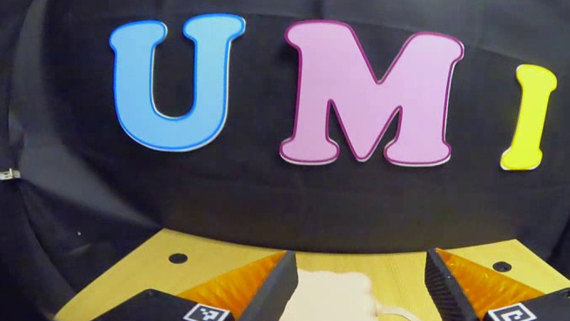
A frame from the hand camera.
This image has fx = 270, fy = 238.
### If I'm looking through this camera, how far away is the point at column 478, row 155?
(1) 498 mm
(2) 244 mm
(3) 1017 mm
1

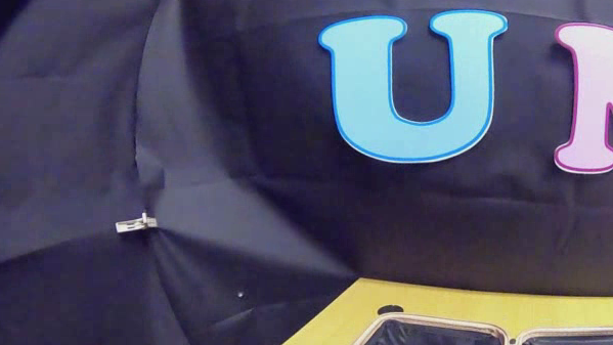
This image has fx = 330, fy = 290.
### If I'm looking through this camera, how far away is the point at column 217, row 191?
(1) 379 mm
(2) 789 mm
2

